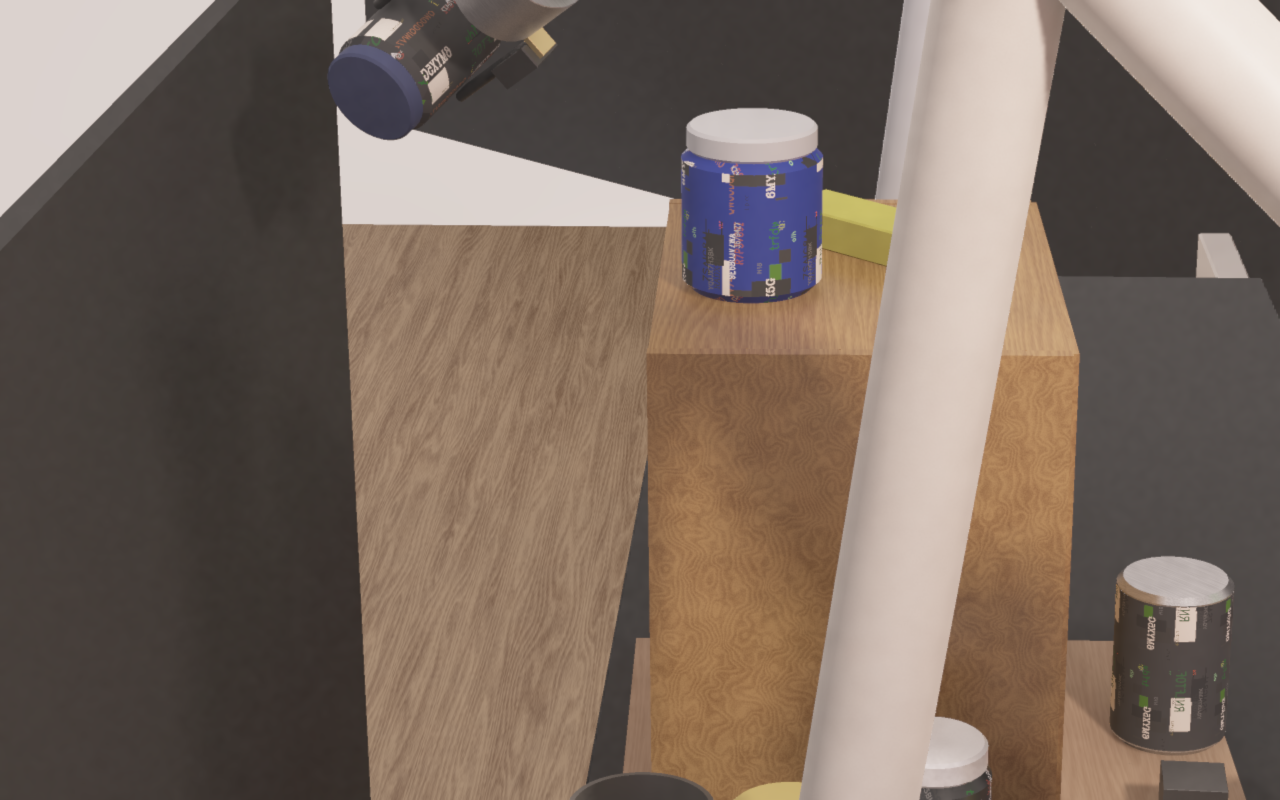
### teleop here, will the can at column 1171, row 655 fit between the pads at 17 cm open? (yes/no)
yes

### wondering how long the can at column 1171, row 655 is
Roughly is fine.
approximately 13 cm

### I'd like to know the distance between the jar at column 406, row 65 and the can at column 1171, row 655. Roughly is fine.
approximately 70 cm

